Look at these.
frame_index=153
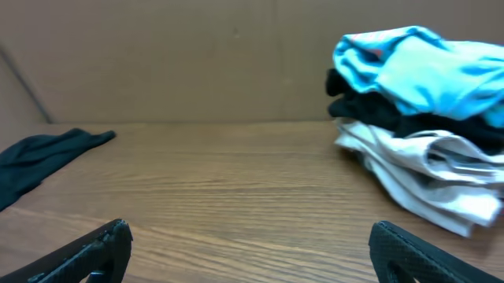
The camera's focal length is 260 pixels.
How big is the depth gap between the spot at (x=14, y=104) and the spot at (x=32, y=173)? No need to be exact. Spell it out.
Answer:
Three hundred ten millimetres.
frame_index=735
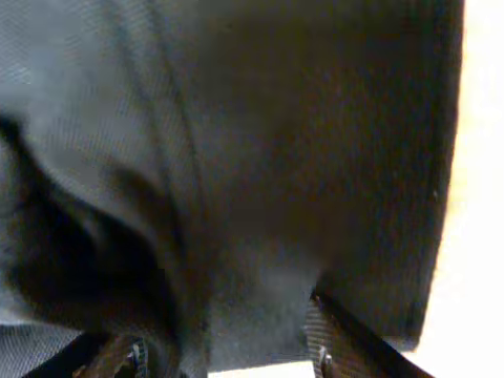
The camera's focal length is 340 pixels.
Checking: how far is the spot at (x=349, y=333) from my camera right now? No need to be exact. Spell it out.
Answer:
Seventy millimetres.
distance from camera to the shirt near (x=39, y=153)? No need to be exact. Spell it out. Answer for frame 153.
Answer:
Six hundred forty-two millimetres.
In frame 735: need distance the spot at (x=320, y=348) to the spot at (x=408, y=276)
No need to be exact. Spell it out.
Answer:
Thirty-four millimetres.
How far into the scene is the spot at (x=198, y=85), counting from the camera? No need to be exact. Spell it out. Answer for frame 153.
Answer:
Six hundred fifty-five millimetres.
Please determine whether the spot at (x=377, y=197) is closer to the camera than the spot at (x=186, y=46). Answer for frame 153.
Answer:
Yep.
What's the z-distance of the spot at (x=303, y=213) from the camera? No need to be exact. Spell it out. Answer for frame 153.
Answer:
Three hundred fifty-five millimetres.
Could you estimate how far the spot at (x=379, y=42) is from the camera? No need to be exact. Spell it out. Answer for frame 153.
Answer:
Three hundred thirty-three millimetres.
